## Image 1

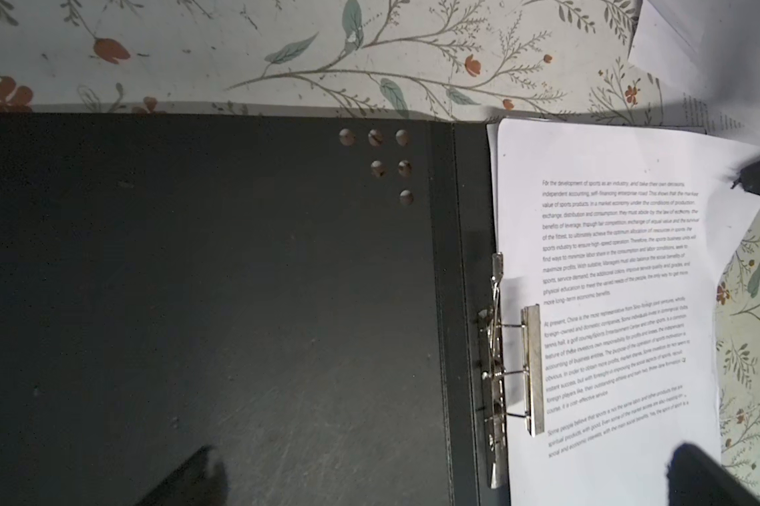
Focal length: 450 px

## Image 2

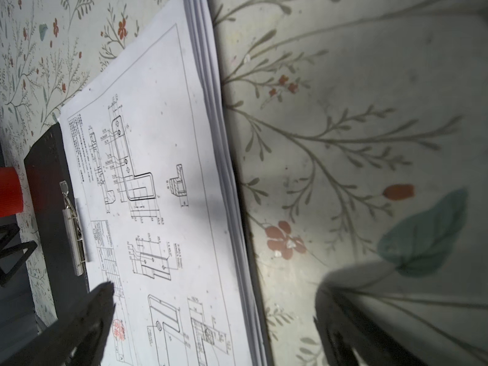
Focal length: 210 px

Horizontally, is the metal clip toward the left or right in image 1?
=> right
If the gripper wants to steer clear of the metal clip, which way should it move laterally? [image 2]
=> right
